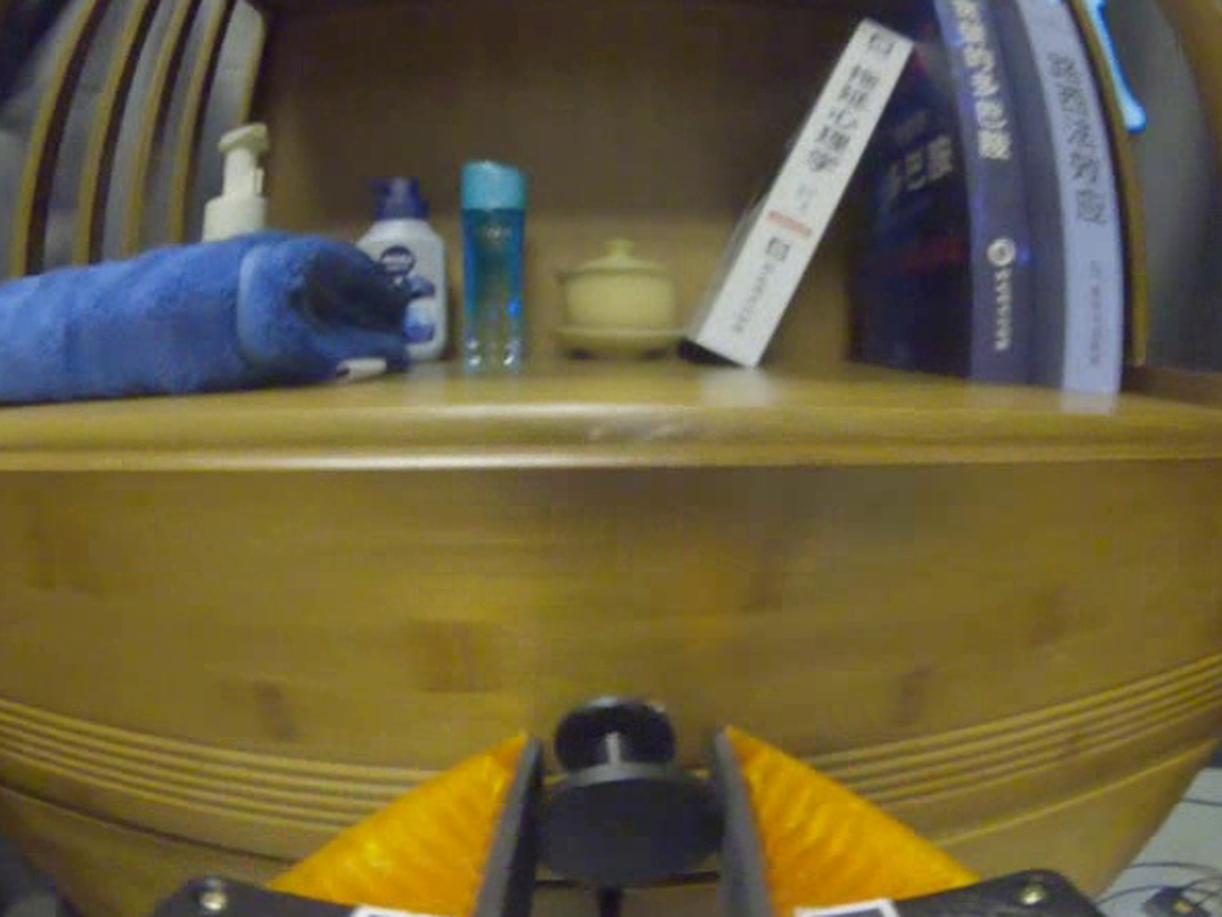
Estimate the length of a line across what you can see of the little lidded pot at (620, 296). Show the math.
Physical size: about 7.0 cm
Edge pixels: (561, 302), (676, 297)
Apparent size = sqrt((676 - 561)^2 + (302 - 297)^2) = 115 px
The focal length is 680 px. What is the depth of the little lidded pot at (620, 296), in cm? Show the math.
Depth = focal length * physical size / apparent size = 680 * 7.0 / 115 = 41.4 cm
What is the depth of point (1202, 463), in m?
0.160
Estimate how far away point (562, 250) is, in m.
0.484
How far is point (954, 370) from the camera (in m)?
0.319
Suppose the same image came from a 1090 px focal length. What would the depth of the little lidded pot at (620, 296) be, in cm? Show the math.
Depth = focal length * physical size / apparent size = 1090 * 7.0 / 115 = 66.3 cm
